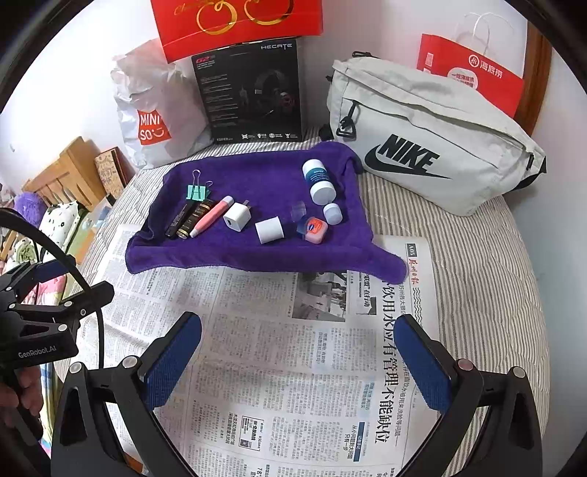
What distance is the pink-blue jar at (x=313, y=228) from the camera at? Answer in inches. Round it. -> Approximately 11 in
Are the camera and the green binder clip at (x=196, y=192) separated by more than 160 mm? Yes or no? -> Yes
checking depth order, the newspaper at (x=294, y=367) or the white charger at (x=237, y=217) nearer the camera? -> The newspaper
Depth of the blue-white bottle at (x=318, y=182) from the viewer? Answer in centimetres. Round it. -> Approximately 31 cm
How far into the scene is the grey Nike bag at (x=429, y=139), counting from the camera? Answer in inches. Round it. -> Approximately 10 in
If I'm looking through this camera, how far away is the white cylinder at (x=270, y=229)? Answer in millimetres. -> Approximately 282 mm
